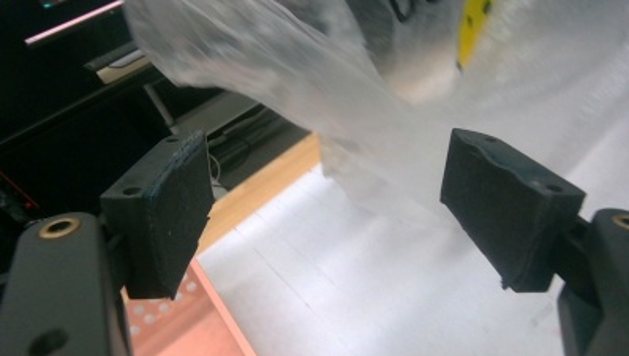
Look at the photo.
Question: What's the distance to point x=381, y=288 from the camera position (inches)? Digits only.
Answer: 11.5

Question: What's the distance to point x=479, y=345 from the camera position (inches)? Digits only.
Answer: 9.3

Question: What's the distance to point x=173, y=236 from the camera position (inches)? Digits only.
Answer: 3.3

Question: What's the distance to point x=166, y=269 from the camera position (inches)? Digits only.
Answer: 3.1

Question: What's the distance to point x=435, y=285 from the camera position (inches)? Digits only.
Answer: 10.9

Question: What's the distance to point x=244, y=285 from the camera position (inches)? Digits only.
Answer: 13.3

